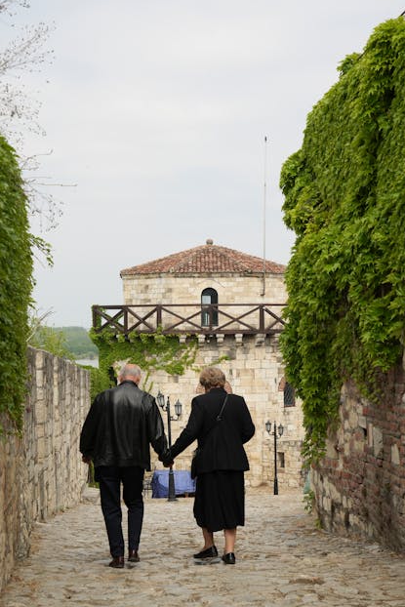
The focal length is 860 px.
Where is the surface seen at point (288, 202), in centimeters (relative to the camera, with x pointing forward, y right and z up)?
(1147, 114, 135)

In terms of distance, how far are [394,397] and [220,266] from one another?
95.2 feet

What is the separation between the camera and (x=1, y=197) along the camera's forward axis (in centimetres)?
517

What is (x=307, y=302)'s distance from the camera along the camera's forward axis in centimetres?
988

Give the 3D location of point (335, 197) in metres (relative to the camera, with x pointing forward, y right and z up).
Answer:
(9.76, 1.51, 1.20)

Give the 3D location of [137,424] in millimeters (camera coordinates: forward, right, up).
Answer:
(7129, -540, -995)

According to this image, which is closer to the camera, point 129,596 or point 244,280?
point 129,596

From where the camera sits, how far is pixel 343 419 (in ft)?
31.6

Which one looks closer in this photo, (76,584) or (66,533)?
(76,584)

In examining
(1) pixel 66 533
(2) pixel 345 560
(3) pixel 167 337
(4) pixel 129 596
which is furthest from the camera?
(3) pixel 167 337

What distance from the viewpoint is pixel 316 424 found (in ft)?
33.9

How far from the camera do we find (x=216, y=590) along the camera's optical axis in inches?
238

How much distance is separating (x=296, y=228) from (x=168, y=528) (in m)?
3.99

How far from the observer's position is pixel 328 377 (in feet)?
33.3

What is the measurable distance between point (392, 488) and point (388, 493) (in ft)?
0.43

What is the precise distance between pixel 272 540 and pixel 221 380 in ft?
8.29

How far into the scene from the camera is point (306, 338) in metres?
10.3

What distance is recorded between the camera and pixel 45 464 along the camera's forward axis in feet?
35.3

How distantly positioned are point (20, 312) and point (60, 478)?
265 inches

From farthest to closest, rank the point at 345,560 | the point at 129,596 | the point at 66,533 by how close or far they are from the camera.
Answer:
the point at 66,533 > the point at 345,560 > the point at 129,596

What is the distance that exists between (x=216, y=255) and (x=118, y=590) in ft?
105

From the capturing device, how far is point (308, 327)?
33.5 feet
